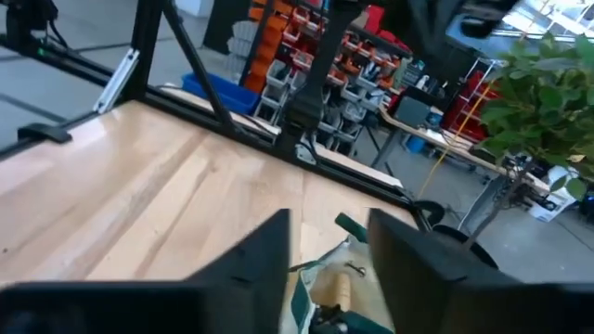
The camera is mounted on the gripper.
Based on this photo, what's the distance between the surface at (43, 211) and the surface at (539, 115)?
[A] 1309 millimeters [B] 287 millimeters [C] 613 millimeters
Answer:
C
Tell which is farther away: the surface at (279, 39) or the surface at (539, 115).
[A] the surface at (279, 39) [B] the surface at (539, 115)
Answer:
A
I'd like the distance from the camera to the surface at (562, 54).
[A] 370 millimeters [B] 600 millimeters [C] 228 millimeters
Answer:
A
